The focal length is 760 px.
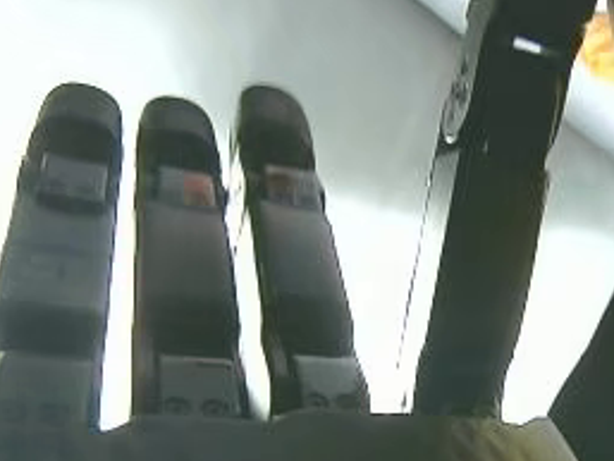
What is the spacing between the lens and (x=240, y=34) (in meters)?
0.37

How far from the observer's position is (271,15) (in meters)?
0.38

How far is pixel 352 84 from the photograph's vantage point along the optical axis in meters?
0.41

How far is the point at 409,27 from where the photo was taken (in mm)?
416

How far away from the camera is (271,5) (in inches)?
14.84
